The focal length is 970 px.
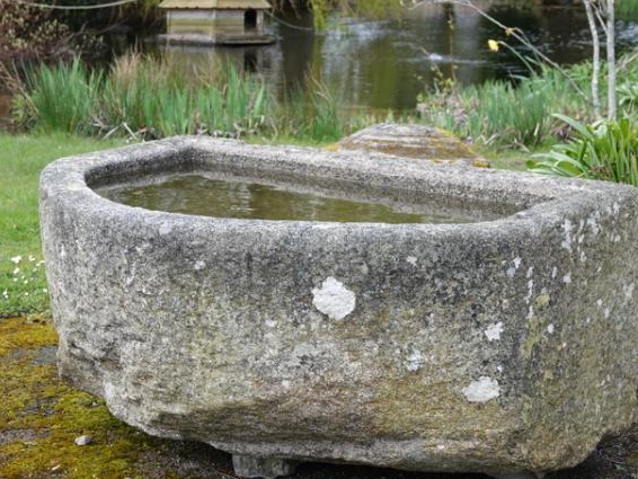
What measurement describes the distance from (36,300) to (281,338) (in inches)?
93.1

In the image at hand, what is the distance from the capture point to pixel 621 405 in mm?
3030

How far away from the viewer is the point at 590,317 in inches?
112

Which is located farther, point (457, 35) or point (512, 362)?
point (457, 35)

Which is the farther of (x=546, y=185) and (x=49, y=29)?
(x=49, y=29)

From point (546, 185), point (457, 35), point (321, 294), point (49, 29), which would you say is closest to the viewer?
point (321, 294)

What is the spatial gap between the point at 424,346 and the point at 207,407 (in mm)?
652

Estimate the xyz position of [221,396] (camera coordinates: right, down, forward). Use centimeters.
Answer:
(-28, 44, 274)

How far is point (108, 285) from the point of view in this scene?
2812 mm

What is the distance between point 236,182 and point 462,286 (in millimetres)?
1512

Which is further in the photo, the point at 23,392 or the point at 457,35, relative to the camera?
the point at 457,35

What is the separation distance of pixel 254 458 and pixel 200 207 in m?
0.98

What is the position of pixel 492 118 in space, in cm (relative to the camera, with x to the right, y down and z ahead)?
(160, -112, 900)

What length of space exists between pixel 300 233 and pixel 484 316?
54 cm

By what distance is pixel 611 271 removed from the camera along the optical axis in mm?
2926

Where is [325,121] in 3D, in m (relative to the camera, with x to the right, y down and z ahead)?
(0.06, -1.13, 9.29)

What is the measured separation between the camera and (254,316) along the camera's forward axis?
8.68ft

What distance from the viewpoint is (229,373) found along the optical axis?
271cm

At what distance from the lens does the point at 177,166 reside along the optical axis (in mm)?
3962

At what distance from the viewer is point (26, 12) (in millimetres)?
14897

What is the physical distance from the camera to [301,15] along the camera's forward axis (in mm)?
24833

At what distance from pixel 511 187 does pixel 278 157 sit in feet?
3.26

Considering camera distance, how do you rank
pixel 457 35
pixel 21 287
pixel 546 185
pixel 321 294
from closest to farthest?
pixel 321 294 → pixel 546 185 → pixel 21 287 → pixel 457 35
